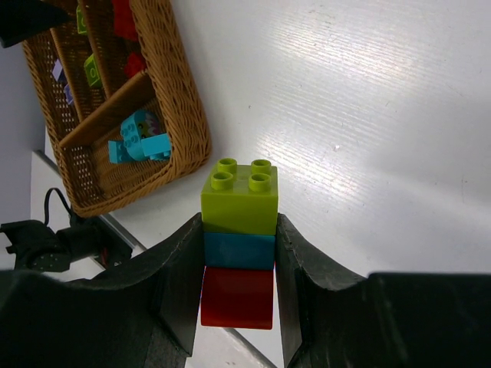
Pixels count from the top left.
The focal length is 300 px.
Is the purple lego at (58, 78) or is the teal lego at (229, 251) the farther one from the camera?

It's the purple lego.

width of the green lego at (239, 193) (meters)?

Close to 0.031 m.

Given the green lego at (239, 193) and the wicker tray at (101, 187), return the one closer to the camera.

That would be the green lego.

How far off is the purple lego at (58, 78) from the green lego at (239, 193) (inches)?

About 20.3 in, straight-line.

